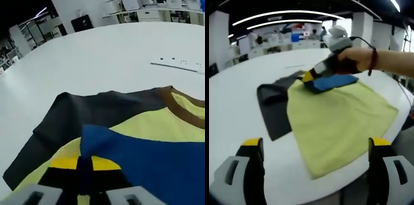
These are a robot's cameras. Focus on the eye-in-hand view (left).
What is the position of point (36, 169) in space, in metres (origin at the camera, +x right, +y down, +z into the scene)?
(-0.101, 0.111, 0.157)

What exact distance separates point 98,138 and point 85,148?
1.7 cm

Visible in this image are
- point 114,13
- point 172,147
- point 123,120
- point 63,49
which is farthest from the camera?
point 114,13

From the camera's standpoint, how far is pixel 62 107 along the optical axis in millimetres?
248

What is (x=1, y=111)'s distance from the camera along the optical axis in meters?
0.35

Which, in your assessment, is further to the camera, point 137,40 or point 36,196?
point 137,40

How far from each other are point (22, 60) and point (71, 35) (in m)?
0.57

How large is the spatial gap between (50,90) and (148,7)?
2.41 m

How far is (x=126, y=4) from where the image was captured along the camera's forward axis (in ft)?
5.61

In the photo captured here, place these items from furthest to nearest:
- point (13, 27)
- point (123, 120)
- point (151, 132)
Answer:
point (13, 27) → point (123, 120) → point (151, 132)

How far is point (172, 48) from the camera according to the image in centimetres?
32.3

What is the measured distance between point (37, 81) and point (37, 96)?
0.13 metres

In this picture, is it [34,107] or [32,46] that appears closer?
[34,107]

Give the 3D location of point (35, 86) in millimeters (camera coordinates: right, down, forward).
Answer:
(-239, -57, 396)

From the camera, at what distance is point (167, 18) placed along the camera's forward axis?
1.92 meters

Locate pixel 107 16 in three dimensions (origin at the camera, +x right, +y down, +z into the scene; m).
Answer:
(0.169, -1.730, 2.068)

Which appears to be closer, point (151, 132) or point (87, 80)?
point (151, 132)

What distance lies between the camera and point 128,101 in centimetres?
20.9

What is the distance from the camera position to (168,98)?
190 millimetres

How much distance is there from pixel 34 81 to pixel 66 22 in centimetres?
300.2

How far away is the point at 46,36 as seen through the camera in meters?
4.57

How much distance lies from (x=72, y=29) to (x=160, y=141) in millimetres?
3255

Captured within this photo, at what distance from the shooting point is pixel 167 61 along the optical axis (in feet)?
0.93
